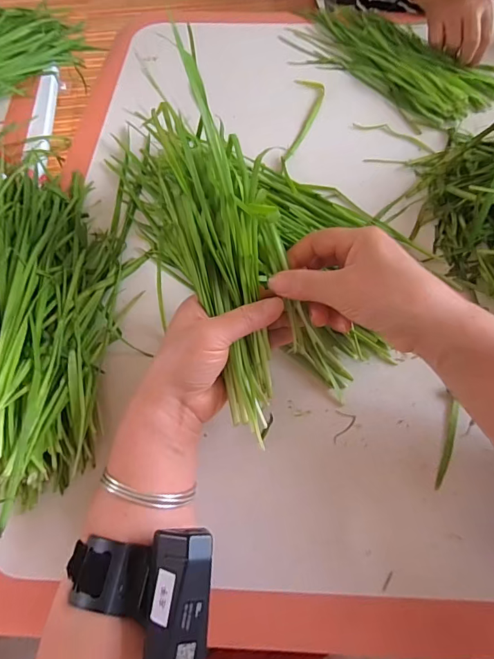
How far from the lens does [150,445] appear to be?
292 mm

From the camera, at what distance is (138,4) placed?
6.467ft

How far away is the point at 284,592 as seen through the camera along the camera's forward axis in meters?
0.321

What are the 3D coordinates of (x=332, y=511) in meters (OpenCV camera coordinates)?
(0.068, 0.142, 0.340)

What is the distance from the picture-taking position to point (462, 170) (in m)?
0.429

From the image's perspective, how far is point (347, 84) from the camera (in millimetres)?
545

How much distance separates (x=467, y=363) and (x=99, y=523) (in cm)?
25.6

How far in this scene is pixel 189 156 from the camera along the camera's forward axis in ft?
1.005

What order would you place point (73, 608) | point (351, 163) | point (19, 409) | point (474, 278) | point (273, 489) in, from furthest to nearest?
1. point (351, 163)
2. point (474, 278)
3. point (273, 489)
4. point (19, 409)
5. point (73, 608)

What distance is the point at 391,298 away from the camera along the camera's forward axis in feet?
0.859

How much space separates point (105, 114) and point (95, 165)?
0.096 metres

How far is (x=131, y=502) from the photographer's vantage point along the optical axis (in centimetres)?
27.9

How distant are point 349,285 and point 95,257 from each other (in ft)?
0.898

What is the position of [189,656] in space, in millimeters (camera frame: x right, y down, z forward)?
(-30, 173, 236)

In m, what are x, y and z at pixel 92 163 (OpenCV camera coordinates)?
(-0.187, -0.202, 0.490)

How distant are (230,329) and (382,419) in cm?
16.1

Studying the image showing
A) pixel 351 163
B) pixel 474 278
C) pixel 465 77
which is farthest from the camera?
pixel 465 77

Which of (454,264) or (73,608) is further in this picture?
(454,264)

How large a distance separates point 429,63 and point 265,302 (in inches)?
18.59

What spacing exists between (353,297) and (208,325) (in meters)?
0.101

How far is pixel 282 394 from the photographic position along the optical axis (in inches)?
14.51

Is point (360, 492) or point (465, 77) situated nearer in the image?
point (360, 492)

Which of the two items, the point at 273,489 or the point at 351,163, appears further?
the point at 351,163
